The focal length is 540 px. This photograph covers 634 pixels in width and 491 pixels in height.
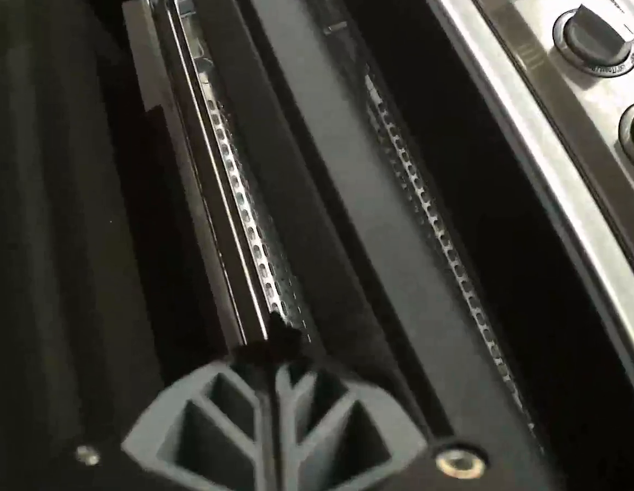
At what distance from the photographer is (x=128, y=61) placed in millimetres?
430

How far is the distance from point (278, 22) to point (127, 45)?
1.193 ft

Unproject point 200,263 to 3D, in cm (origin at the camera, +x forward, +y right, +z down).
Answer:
(28.9, -6.3, 1.1)

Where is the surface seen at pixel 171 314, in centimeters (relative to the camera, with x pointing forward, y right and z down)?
(30.4, -8.3, 4.1)

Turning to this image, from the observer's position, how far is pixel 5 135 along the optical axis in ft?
0.635

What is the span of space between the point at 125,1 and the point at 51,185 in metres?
0.215

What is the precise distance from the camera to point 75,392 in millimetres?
187

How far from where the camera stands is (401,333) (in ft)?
0.292

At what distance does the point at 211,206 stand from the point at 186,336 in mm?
74

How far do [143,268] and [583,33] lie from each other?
0.947 ft

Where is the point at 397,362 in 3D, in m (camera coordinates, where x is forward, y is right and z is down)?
(0.090, 0.014, 0.019)

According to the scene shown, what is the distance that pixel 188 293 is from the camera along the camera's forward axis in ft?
0.986

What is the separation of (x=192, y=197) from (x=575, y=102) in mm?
220

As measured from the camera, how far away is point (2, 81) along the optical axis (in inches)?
8.02

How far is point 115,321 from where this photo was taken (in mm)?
244

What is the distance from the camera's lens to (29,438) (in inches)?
5.90

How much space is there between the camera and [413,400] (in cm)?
8.9
